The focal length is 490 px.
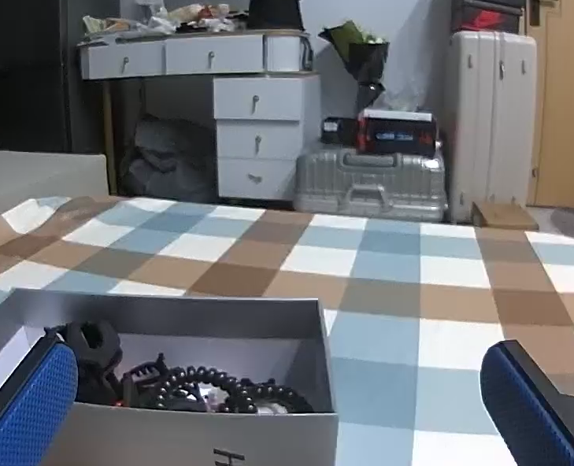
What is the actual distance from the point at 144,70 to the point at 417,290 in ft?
5.470

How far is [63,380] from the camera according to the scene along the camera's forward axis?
0.100 m

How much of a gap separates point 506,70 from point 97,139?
1737mm

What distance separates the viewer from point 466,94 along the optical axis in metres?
1.496

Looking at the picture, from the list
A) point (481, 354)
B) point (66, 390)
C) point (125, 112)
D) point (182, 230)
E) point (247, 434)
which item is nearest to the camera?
point (66, 390)

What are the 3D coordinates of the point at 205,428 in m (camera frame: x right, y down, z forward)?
(-0.030, 0.073, 0.169)

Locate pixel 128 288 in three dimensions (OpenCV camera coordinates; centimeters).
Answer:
(-13.7, 4.9, 40.5)

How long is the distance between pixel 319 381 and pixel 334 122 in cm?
146.2

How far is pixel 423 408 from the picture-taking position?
0.852ft

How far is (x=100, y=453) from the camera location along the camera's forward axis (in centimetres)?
17.5

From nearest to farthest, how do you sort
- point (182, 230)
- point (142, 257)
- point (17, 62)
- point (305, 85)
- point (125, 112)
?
1. point (142, 257)
2. point (182, 230)
3. point (305, 85)
4. point (17, 62)
5. point (125, 112)

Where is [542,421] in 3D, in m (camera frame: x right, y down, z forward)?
(0.048, 0.036, 0.077)

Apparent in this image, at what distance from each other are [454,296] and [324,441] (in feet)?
0.828

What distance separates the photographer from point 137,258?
465 mm

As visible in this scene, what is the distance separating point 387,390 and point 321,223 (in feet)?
1.011

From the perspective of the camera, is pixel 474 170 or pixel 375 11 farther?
pixel 375 11

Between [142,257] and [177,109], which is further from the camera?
[177,109]

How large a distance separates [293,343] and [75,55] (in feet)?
6.645

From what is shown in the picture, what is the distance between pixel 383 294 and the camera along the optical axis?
0.399 m

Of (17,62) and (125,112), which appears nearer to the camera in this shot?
(17,62)

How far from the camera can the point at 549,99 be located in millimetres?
1890

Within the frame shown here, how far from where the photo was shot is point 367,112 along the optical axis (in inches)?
56.99

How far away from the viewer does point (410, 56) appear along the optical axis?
6.457 feet
